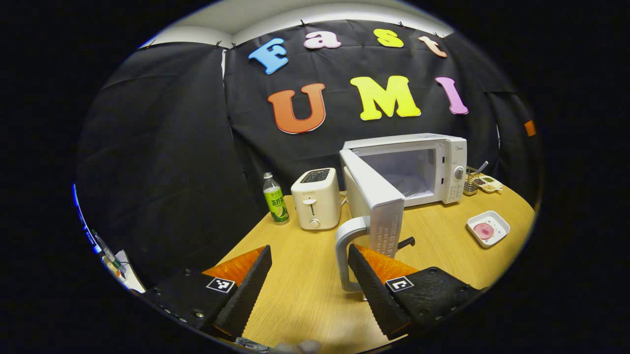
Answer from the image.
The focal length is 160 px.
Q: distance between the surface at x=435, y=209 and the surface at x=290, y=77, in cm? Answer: ~93.5 cm.
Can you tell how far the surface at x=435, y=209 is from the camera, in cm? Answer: ~37.6 cm.
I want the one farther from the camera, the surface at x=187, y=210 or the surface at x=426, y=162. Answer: The surface at x=187, y=210.
